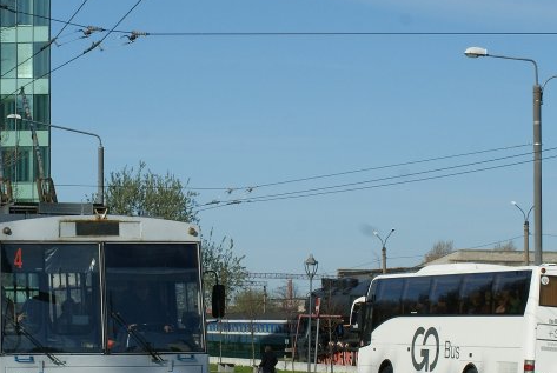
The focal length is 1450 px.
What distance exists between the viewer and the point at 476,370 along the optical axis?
36.0 m

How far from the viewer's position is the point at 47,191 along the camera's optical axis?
41.0 metres

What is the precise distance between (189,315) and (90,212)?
1.73m

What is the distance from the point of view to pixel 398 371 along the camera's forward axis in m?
39.6

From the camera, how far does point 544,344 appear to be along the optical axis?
110ft

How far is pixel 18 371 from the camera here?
15432mm

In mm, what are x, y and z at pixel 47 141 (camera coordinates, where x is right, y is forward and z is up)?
(-12245, 76597, 2391)

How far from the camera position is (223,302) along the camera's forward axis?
52.8 ft

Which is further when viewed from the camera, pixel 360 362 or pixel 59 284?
pixel 360 362

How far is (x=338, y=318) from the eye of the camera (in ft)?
229

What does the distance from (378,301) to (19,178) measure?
3839 cm

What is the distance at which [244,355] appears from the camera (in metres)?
70.7

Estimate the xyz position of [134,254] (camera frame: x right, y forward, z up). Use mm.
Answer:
(-1604, 16157, -763)

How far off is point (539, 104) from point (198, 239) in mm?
22885

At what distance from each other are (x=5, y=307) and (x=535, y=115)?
24376mm

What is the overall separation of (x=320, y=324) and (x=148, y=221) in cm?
5580

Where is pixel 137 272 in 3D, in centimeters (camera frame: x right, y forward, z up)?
(-157, 1609, -96)

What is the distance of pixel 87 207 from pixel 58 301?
138cm

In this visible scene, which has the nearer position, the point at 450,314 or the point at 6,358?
the point at 6,358

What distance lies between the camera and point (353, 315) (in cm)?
4263
